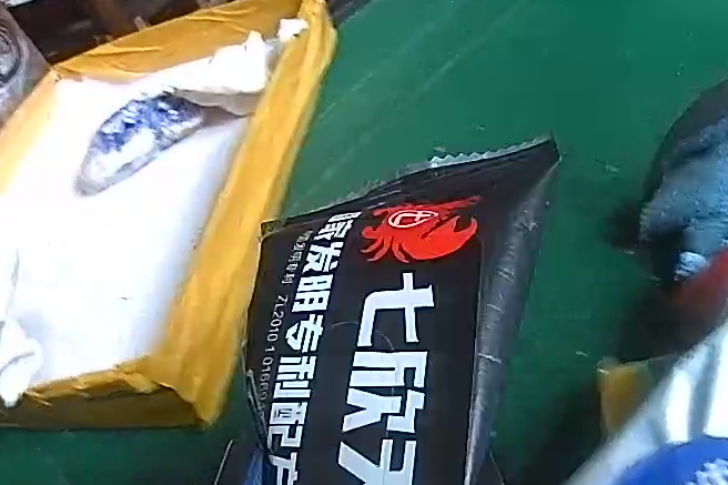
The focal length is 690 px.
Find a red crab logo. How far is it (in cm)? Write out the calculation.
Location: (408, 233)
Edge pixels: (364, 238), (477, 226)
Span in the image = √((477 - 364)² + (238 - 226)²) = 114 px
Real span ≈ 2.0 cm
Distance from the camera = focal length × real span / span in the image = 690 × 2.0 / 114 = 12.1 cm
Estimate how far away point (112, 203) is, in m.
0.388
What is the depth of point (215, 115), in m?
0.416
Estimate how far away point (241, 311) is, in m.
0.276
